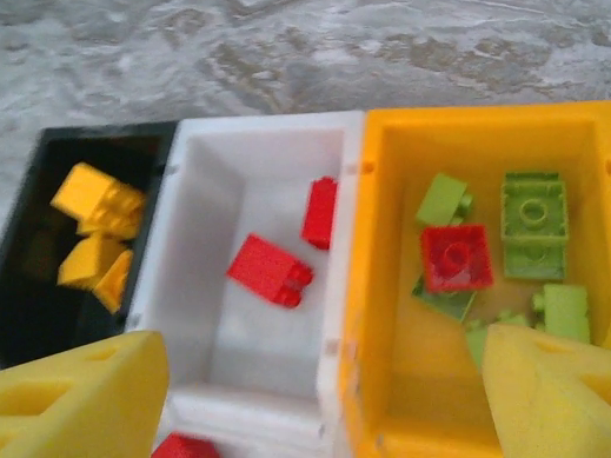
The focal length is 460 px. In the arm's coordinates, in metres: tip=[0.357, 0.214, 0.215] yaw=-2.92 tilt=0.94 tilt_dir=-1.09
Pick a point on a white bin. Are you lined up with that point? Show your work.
White bin: pixel (247, 176)
Spot straight below the gripper: (439, 379)
Gap right in the image ≈ -0.121 m
Gap up in the image ≈ 0.143 m
Image right, in the arm's axes = (cos(yaw), sin(yaw)) = (cos(-2.92), sin(-2.92)) = (-0.976, -0.220)
Image up, in the arm's axes = (-sin(yaw), cos(yaw)) = (0.220, -0.976)
Move = gap right × image right + gap up × image up = -0.121 × (-0.976, -0.220) + 0.143 × (0.220, -0.976) = (0.150, -0.113) m
Target = tip + move = (0.357, 0.214) + (0.150, -0.113) = (0.507, 0.101) m
Distance to move = √(0.150² + (-0.113)²) = 0.188 m
Lined up (within 0.02 m)? 0.188 ≥ 0.02, so no
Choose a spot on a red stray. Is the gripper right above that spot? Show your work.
Red stray: pixel (457, 257)
Spot straight below the gripper: (439, 379)
Gap right in the image ≈ 0.021 m
Gap up in the image ≈ 0.057 m
Image right, in the arm's axes = (cos(yaw), sin(yaw)) = (cos(-2.92), sin(-2.92)) = (-0.976, -0.220)
Image up, in the arm's axes = (-sin(yaw), cos(yaw)) = (0.220, -0.976)
Move = gap right × image right + gap up × image up = 0.021 × (-0.976, -0.220) + 0.057 × (0.220, -0.976) = (-0.008, -0.060) m
Target = tip + move = (0.357, 0.214) + (-0.008, -0.060) = (0.349, 0.154) m
Distance to move = √((-0.008)² + (-0.060)²) = 0.061 m
Lined up (within 0.02 m)? 0.061 ≥ 0.02, so no
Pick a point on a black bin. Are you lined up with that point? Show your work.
Black bin: pixel (12, 281)
Spot straight below the gripper: (439, 379)
Gap right in the image ≈ -0.261 m
Gap up in the image ≈ 0.065 m
Image right, in the arm's axes = (cos(yaw), sin(yaw)) = (cos(-2.92), sin(-2.92)) = (-0.976, -0.220)
Image up, in the arm's axes = (-sin(yaw), cos(yaw)) = (0.220, -0.976)
Move = gap right × image right + gap up × image up = -0.261 × (-0.976, -0.220) + 0.065 × (0.220, -0.976) = (0.269, -0.006) m
Target = tip + move = (0.357, 0.214) + (0.269, -0.006) = (0.626, 0.208) m
Distance to move = √(0.269² + (-0.006)²) = 0.269 m
Lined up (within 0.02 m)? 0.269 ≥ 0.02, so no
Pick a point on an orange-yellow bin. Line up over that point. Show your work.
Orange-yellow bin: pixel (483, 147)
Spot straight below the gripper: (439, 379)
Gap right in the image ≈ 0.044 m
Gap up in the image ≈ 0.114 m
Image right, in the arm's axes = (cos(yaw), sin(yaw)) = (cos(-2.92), sin(-2.92)) = (-0.976, -0.220)
Image up, in the arm's axes = (-sin(yaw), cos(yaw)) = (0.220, -0.976)
Move = gap right × image right + gap up × image up = 0.044 × (-0.976, -0.220) + 0.114 × (0.220, -0.976) = (-0.018, -0.121) m
Target = tip + move = (0.357, 0.214) + (-0.018, -0.121) = (0.339, 0.093) m
Distance to move = √((-0.018)² + (-0.121)²) = 0.122 m
Lined up before the move (within 0.02 m)? 0.122 ≥ 0.02, so no
